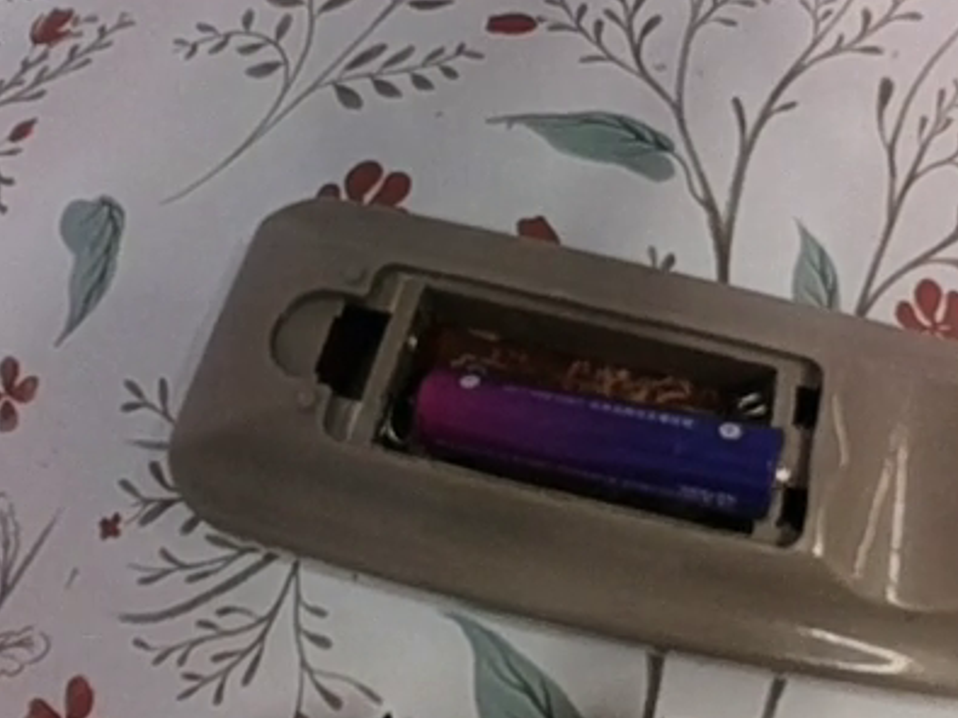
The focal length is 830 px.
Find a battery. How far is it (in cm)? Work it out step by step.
Location: (692, 462)
Edge pixels: (412, 410), (777, 478)
Size in the image = sqrt((777 - 412)^2 + (478 - 410)^2) = 371 px
Real size ≈ 4.2 cm
Depth = focal length * real size / size in the image = 830 * 4.2 / 371 = 9.4 cm
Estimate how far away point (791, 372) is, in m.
0.097
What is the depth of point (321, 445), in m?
0.093
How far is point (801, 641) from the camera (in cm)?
8.6
